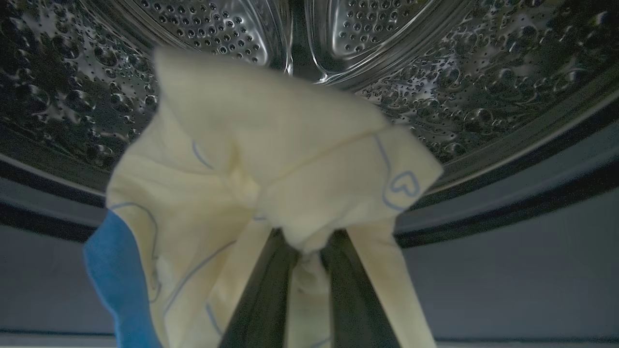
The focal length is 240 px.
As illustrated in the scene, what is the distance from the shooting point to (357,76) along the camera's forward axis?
0.365 m

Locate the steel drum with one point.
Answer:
(218,24)
